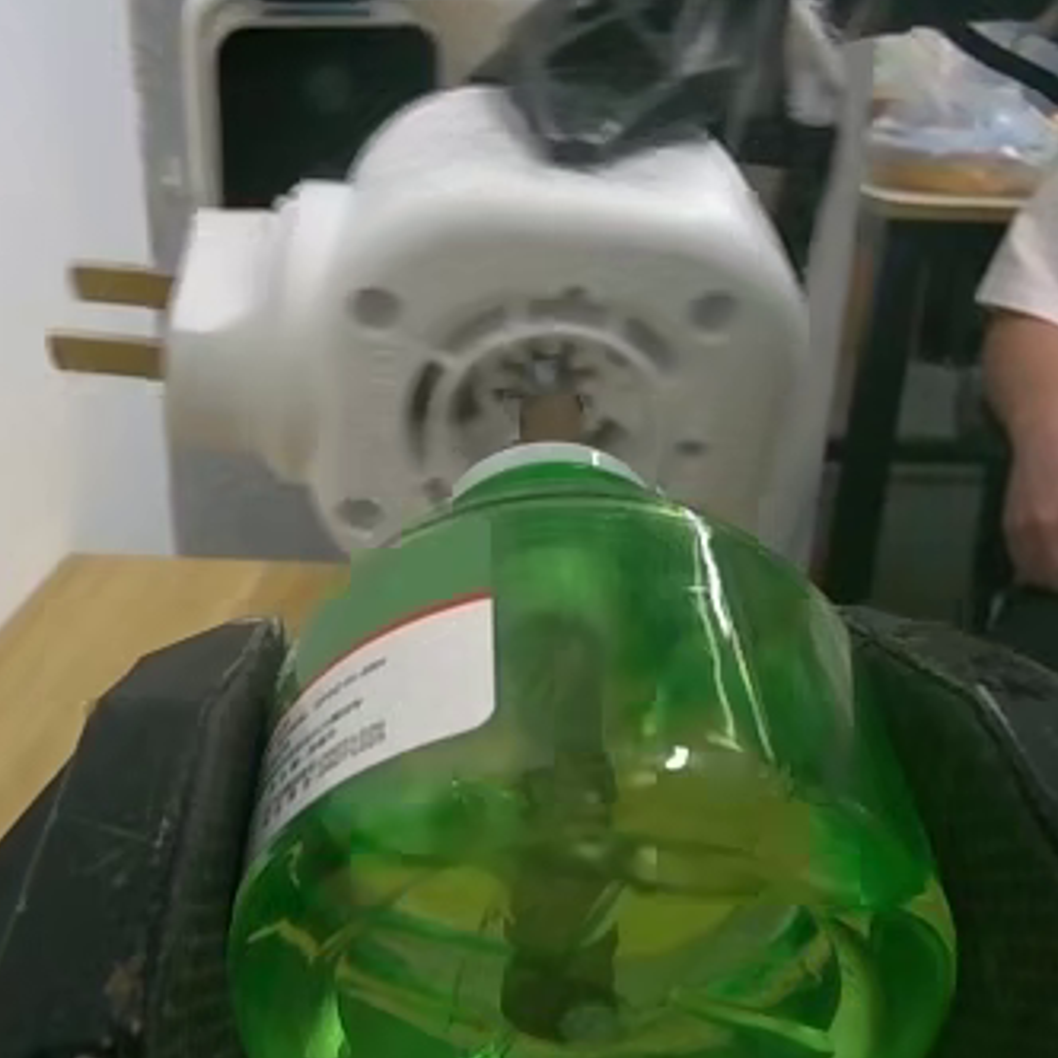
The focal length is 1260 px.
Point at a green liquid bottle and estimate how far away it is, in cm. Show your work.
Location: (540, 747)
Edges: (266, 762), (946, 904)
Size in the image = sqrt((946 - 266)**2 + (904 - 762)**2) = 695 px
Actual size ~ 4.1 cm
Distance from the camera = focal length * actual size / size in the image = 1260 * 4.1 / 695 = 7.4 cm
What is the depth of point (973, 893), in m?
0.071
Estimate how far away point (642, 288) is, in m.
0.118
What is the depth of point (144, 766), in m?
0.072
